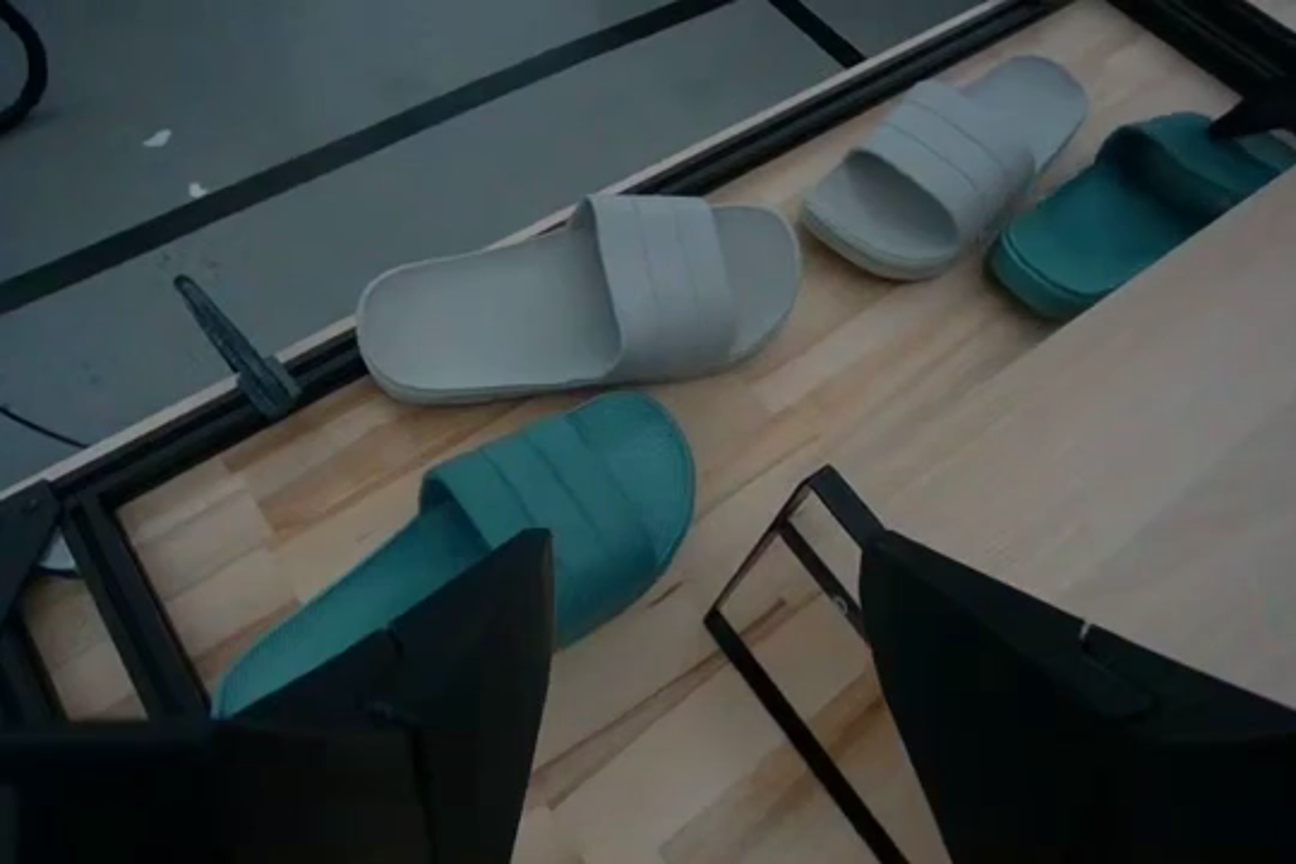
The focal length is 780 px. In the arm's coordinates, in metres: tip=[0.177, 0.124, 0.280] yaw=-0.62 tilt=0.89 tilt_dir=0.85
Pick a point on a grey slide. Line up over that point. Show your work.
Grey slide: at (646, 296)
Where the gripper would land: (591, 798)
Gap right in the picture ~ 0.018 m
Gap up in the picture ~ 0.238 m
Picture right, in the arm's axes = (cos(yaw), sin(yaw)) = (cos(-0.62), sin(-0.62)) = (0.814, -0.581)
Picture up, in the arm's axes = (-sin(yaw), cos(yaw)) = (0.581, 0.814)
Move = gap right * picture right + gap up * picture up = 0.018 * (0.814, -0.581) + 0.238 * (0.581, 0.814) = (0.153, 0.183) m
Goal = tip + move = (0.177, 0.124) + (0.153, 0.183) = (0.330, 0.307) m
Distance to move = sqrt(0.153**2 + 0.183**2) = 0.239 m
Lined up before moving (within 0.02 m)? 0.239 >= 0.02, so no
